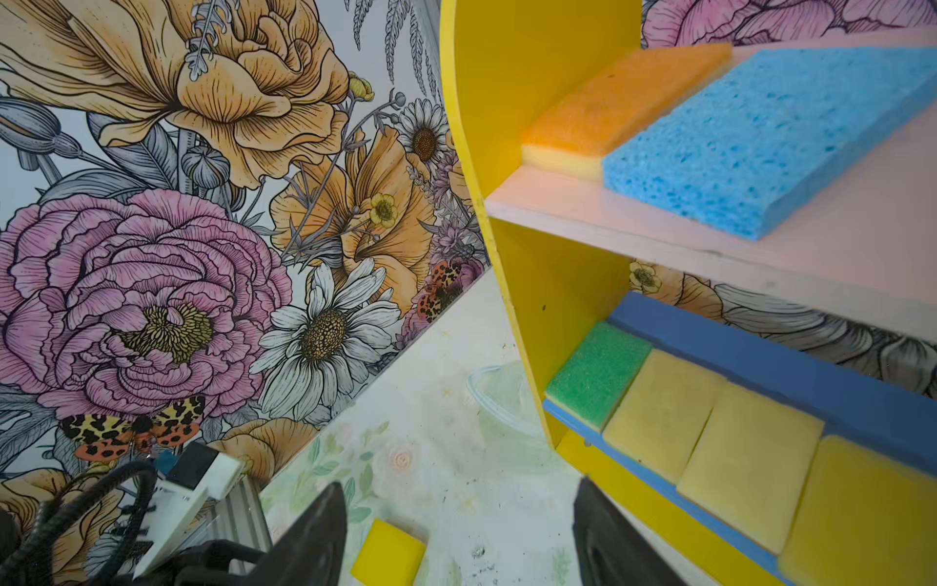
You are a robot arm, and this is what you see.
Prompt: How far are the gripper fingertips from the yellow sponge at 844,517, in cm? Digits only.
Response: 33.0

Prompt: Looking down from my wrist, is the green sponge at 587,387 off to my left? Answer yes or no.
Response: No

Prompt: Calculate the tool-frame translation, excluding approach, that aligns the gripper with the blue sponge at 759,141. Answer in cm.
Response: right 12.8, up 8.5

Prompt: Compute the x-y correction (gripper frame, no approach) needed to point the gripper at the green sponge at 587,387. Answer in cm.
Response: right 14.6, down 14.9

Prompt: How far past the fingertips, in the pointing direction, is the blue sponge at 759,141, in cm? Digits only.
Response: 8.9

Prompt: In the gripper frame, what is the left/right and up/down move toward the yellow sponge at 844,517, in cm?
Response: right 28.4, down 14.5

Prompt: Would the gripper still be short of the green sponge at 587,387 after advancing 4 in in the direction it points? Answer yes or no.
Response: Yes

